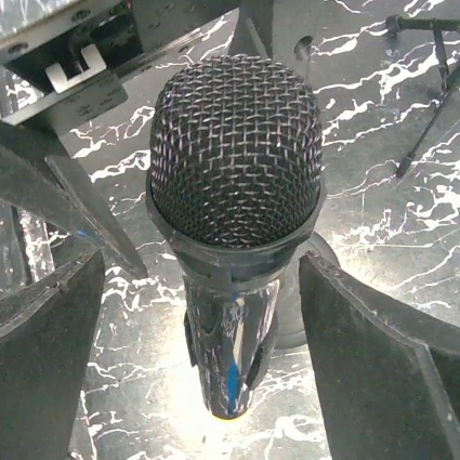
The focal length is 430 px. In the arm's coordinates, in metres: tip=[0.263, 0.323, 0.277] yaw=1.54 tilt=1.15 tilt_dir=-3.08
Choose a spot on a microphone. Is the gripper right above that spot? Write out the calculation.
Microphone: pixel (236, 194)
Where the gripper would land: (199, 260)
Error right in the picture ~ 0.019 m
Error up in the picture ~ 0.011 m
Picture right, in the arm's axes = (cos(yaw), sin(yaw)) = (cos(1.54), sin(1.54)) = (0.031, 1.000)
Picture up, in the arm's axes = (-sin(yaw), cos(yaw)) = (-1.000, 0.031)
Move = error right * picture right + error up * picture up = 0.019 * (0.031, 1.000) + 0.011 * (-1.000, 0.031) = (-0.010, 0.019) m
Target = tip + move = (0.263, 0.323) + (-0.010, 0.019) = (0.253, 0.342) m
Length of the move = sqrt((-0.010)**2 + 0.019**2) = 0.021 m
Lined up (within 0.02 m)? 0.021 >= 0.02, so no
